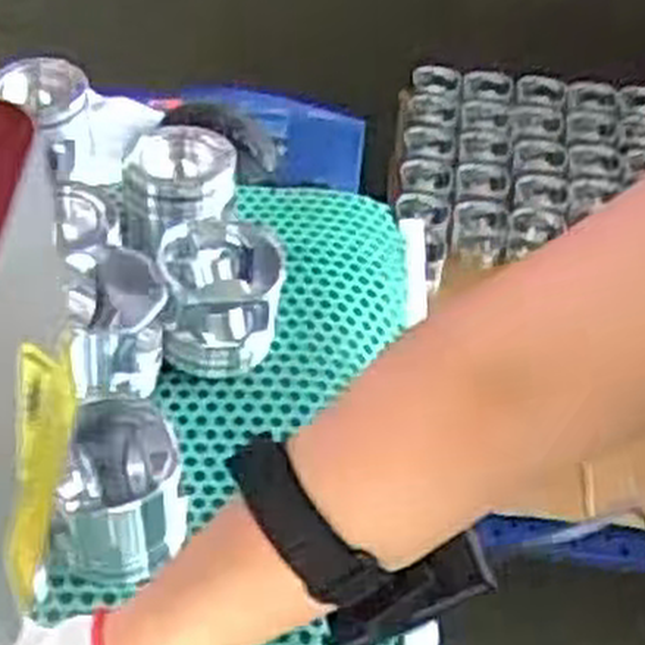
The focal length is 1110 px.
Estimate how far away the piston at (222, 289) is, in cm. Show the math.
Edge pixels: (222, 218), (220, 378)
True size ≈ 10.3 cm
Apparent size = √((222 - 220)² + (378 - 218)²) = 160 px
Distance = focal length × true size / apparent size = 1110 × 10.3 / 160 = 71.5 cm
